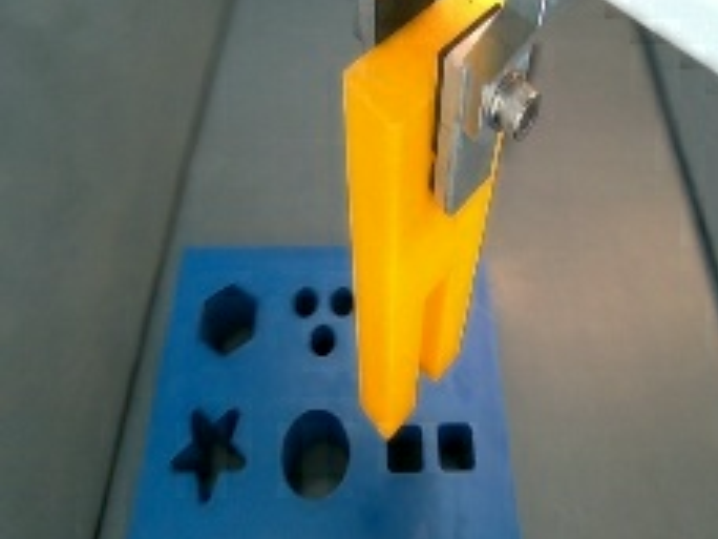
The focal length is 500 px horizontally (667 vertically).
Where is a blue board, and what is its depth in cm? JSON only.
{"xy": [266, 483], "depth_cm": 30.0}
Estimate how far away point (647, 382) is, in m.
0.39
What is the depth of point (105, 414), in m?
0.35
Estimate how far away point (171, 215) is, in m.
0.44
